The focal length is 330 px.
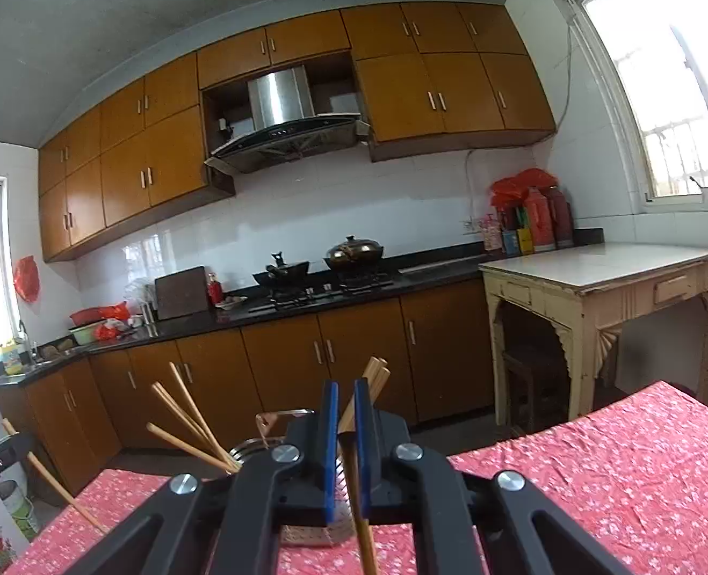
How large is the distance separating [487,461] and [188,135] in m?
1.988

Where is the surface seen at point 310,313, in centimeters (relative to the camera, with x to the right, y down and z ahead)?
(-19.7, 11.8, 147.6)

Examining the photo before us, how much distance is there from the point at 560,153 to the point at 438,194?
2.771 feet

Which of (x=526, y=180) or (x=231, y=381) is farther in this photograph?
(x=526, y=180)

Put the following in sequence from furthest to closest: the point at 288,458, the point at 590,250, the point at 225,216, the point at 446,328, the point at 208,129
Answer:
the point at 225,216, the point at 208,129, the point at 446,328, the point at 590,250, the point at 288,458

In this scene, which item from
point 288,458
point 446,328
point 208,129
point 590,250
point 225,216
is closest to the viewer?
point 288,458

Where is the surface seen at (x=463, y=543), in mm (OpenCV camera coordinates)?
(21, 48, 46)

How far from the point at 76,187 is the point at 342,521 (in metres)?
2.508

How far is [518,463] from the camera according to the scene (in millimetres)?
399

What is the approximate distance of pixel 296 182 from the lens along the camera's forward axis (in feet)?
6.460

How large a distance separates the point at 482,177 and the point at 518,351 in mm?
1219

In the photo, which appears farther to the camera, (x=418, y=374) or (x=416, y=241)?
(x=416, y=241)

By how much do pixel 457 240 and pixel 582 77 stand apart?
1.288 meters

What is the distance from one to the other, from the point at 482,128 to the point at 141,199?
1.972 m

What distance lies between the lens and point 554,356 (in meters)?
1.071

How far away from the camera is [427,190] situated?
1962 millimetres

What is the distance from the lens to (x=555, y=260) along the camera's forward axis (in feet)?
3.571

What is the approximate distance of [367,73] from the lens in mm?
1522

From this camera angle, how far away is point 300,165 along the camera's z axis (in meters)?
1.958

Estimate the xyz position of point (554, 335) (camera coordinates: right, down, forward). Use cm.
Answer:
(88.6, 19.7, 125.8)

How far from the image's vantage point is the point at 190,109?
5.101ft

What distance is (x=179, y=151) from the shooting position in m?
1.584

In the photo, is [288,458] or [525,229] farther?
[525,229]
